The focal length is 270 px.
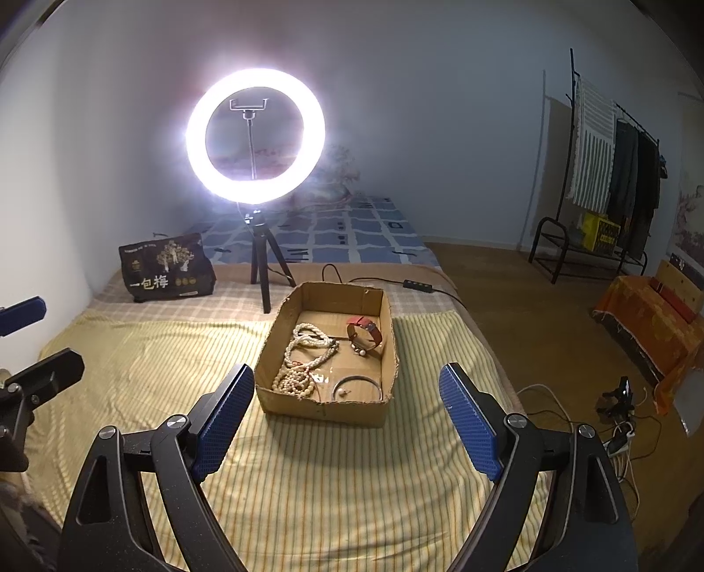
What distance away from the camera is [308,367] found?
0.383 metres

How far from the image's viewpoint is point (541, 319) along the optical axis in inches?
42.98

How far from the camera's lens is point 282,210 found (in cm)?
123.4

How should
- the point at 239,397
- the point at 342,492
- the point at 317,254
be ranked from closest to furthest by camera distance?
the point at 239,397
the point at 342,492
the point at 317,254

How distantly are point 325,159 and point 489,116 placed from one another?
125.5cm

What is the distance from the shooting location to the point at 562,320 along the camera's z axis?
3.508 feet

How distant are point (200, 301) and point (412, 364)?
1.529 feet

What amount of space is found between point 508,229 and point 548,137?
2.775ft

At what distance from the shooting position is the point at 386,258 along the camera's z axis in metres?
0.810

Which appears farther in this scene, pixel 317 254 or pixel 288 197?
pixel 288 197

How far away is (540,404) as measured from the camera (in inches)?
26.34

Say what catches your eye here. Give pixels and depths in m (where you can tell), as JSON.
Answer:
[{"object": "black snack bag", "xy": [167, 269], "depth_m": 0.526}, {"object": "orange-covered bench", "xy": [651, 326]}, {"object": "clothes rack", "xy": [616, 176]}, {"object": "thin metal bangle", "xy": [357, 387]}, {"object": "shallow cardboard box", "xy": [317, 407], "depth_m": 0.290}, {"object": "black tripod", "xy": [262, 253], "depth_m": 0.524}]

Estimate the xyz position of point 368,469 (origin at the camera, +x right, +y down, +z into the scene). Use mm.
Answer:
(26, 206, 269)

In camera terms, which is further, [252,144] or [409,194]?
[409,194]

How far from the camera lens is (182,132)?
2.907 ft

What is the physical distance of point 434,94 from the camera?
1318mm

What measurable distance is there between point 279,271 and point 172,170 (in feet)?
2.434

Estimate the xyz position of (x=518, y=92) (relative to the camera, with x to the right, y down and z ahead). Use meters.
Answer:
(1.221, -1.424, 1.226)
